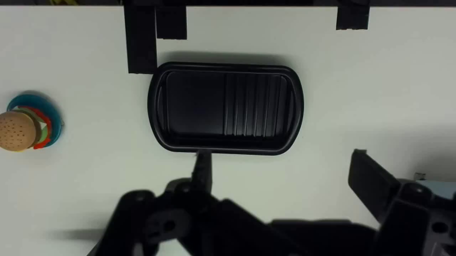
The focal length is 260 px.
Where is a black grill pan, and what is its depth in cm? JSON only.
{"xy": [225, 110], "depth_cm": 46.1}
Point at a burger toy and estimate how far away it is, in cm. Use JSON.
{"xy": [18, 131], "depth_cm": 41.9}
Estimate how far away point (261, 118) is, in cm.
46.4
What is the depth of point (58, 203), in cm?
52.1
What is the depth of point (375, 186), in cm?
13.2
